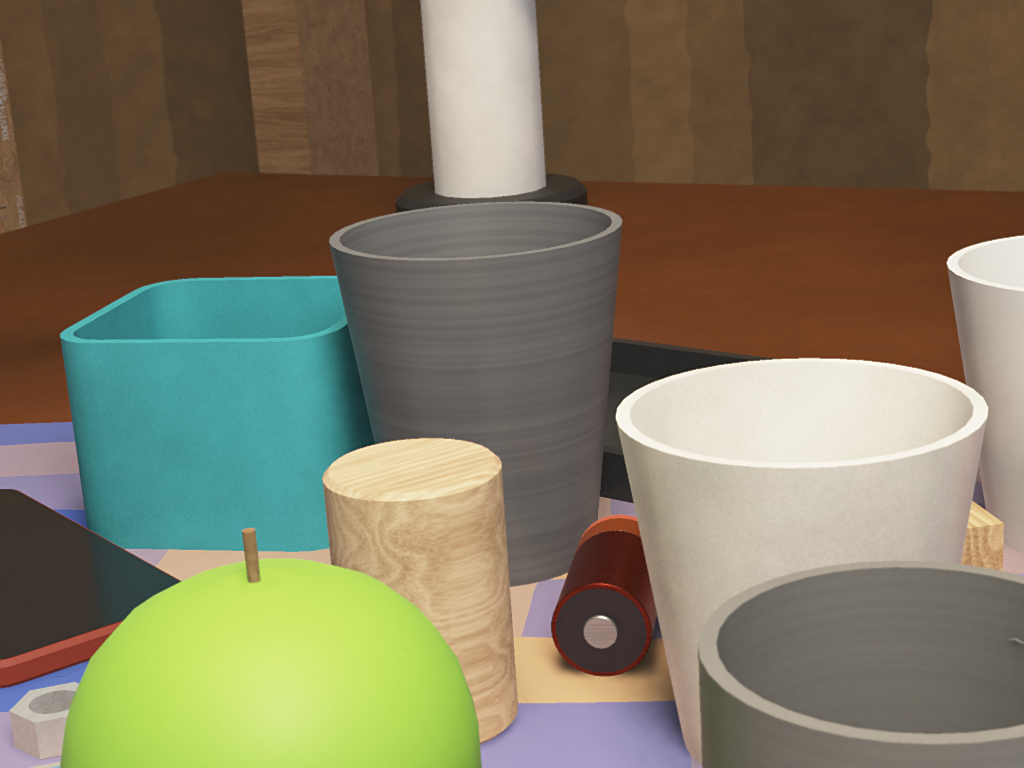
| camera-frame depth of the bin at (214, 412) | 537 mm |
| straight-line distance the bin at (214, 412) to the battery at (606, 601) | 159 mm |
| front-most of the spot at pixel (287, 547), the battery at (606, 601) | the battery at (606, 601) |
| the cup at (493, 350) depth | 477 mm |
